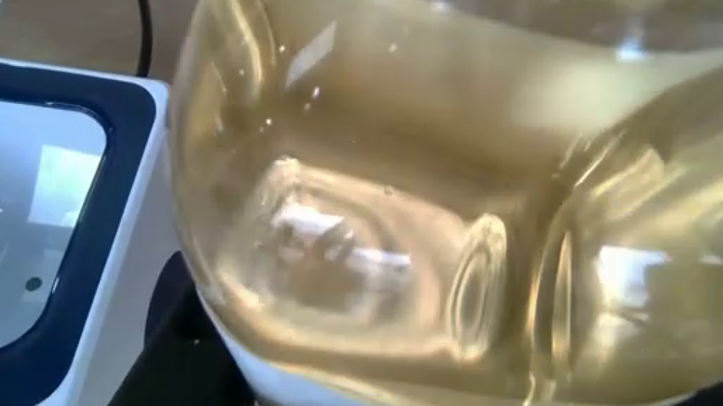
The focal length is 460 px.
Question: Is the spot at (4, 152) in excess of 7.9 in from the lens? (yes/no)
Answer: No.

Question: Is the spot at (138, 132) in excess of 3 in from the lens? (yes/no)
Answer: Yes.

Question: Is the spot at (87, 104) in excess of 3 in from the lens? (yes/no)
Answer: Yes.

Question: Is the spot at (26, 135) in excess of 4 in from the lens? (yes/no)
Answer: Yes.

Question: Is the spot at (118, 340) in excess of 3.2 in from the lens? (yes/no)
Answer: Yes.

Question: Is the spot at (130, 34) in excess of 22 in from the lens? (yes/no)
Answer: No.

